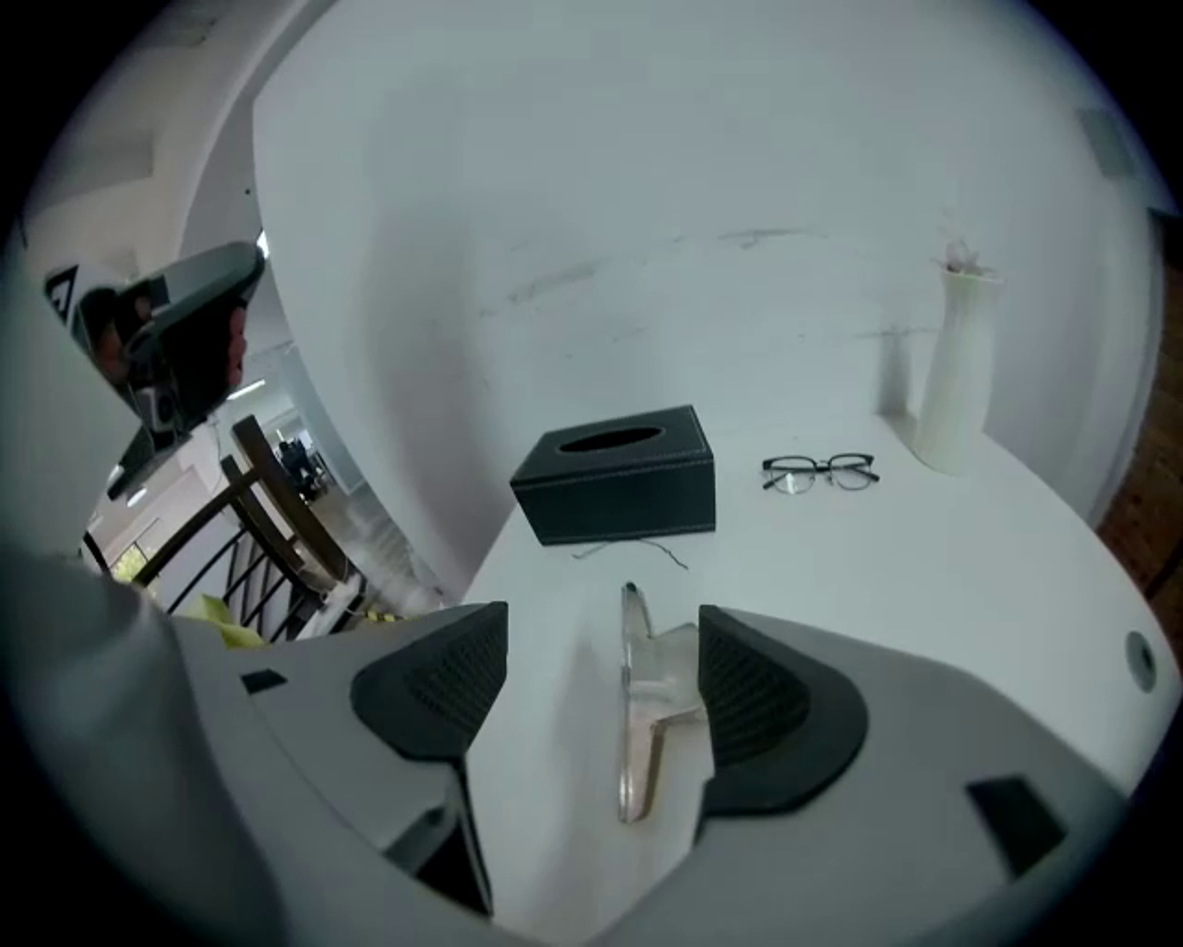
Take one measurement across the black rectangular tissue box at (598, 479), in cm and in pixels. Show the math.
Physical size ≈ 20.0 cm
Edges: (513, 489), (715, 466)
Apparent size = √((715 - 513)² + (489 - 466)²) = 203 px
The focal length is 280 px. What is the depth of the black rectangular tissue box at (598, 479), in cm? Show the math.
Depth = focal length · physical size / apparent size = 280 · 20.0 / 203 = 27.6 cm
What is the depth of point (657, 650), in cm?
19.4
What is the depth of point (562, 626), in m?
0.237
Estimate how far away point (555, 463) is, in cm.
28.9
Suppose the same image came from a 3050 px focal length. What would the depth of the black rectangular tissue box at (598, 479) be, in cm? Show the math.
Depth = focal length · physical size / apparent size = 3050 · 20.0 / 203 = 300.5 cm
